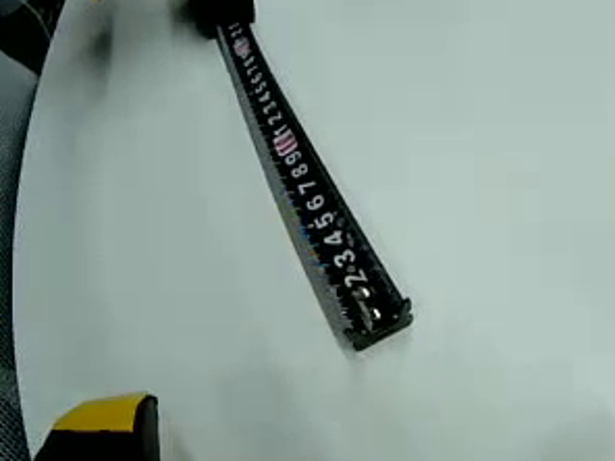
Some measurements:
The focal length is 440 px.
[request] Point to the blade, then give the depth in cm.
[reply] column 298, row 190, 19.1 centimeters
